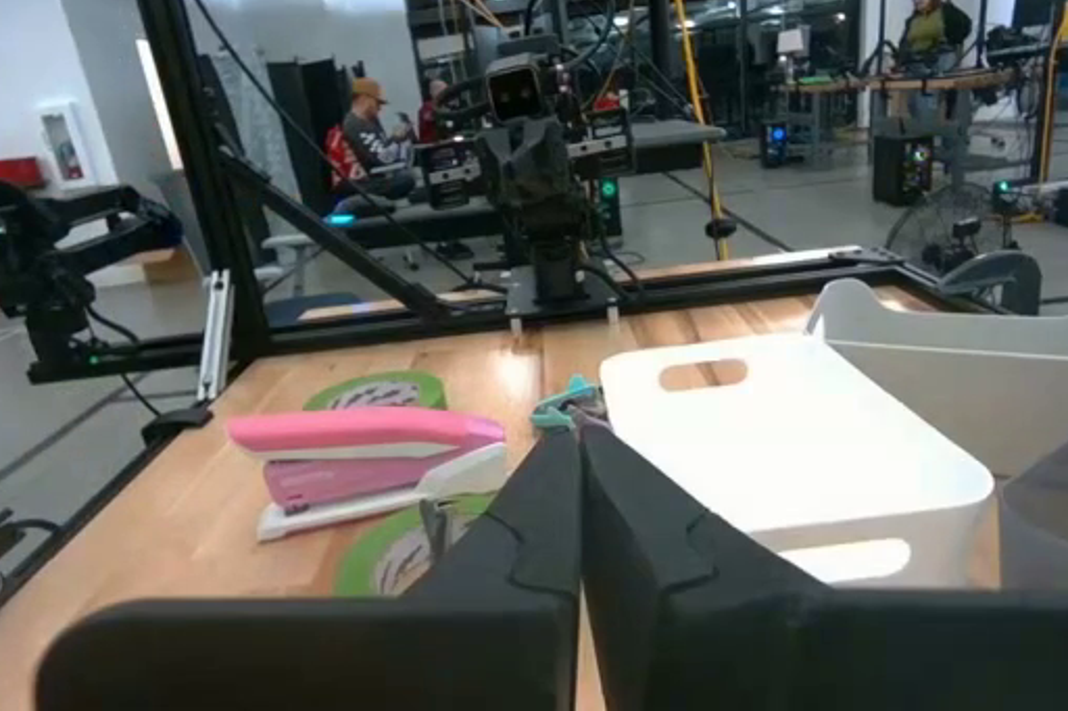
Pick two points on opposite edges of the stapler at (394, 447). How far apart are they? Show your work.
Real size ≈ 14.9 cm
Opposite edges: (264, 477), (496, 425)
Size in pixels = sqrt((496 - 264)^2 + (477 - 425)^2) = 238 px
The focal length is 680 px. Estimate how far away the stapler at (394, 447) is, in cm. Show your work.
Depth = focal length * real size / size in pixels = 680 * 14.9 / 238 = 42.6 cm
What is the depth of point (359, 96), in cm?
436.9
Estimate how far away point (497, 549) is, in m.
0.066
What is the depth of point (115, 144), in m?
4.796
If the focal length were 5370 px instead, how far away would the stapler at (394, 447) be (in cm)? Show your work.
Depth = focal length * real size / size in pixels = 5370 * 14.9 / 238 = 336.2 cm
